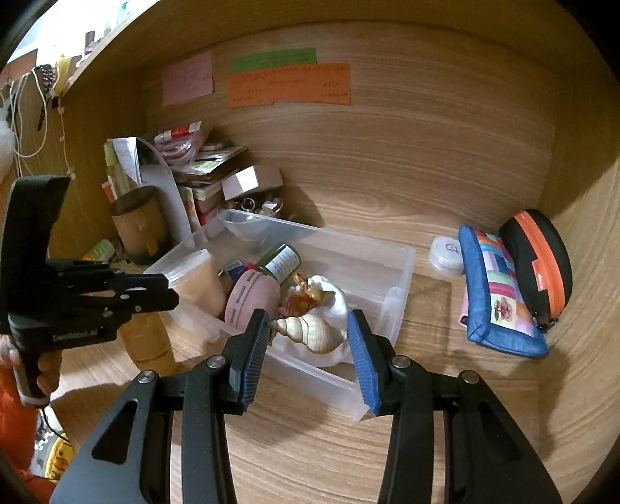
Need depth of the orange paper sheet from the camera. 26.9 cm.
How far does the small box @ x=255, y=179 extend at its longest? 9.5 cm.
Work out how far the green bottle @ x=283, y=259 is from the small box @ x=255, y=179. 13.0 cm.
